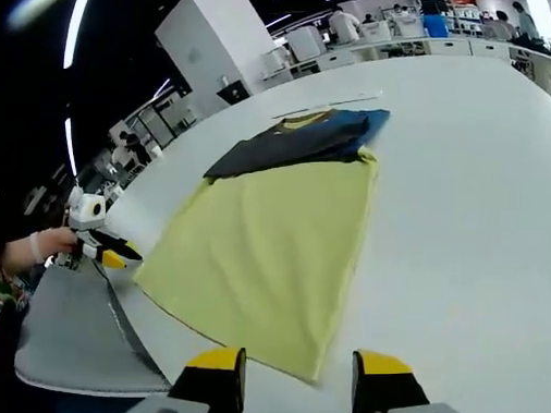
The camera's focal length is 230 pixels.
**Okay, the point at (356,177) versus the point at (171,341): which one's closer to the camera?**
point at (171,341)

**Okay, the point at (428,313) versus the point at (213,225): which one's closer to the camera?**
point at (428,313)

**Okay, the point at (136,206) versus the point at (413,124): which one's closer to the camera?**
point at (413,124)

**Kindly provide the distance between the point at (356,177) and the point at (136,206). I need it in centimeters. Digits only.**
77.7

